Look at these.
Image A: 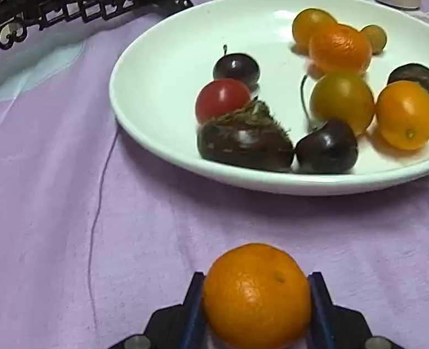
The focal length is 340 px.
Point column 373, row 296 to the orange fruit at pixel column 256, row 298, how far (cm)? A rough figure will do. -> Around 6 centimetres.
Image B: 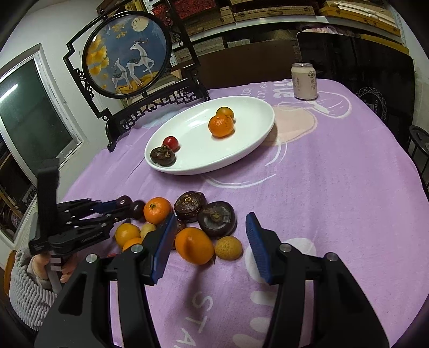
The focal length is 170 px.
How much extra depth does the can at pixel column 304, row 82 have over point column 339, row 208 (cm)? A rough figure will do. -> 16 centimetres farther.
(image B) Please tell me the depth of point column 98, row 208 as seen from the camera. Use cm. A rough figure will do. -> Depth: 22 centimetres.
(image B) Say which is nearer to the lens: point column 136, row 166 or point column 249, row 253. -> The closer one is point column 249, row 253.
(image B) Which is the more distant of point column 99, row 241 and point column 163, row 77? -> Point column 163, row 77, I'd say.
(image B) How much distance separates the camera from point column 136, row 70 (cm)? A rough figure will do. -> Roughly 40 centimetres.
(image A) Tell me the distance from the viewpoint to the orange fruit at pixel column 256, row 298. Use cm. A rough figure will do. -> Looks like 10 centimetres.
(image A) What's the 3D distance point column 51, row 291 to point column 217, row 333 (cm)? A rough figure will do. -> My estimate is 9 centimetres.
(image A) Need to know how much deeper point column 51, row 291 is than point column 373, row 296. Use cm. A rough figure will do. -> Depth difference is 2 centimetres.
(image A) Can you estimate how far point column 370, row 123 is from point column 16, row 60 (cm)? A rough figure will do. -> That's roughly 43 centimetres.
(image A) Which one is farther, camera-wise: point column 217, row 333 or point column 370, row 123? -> It would be point column 370, row 123.
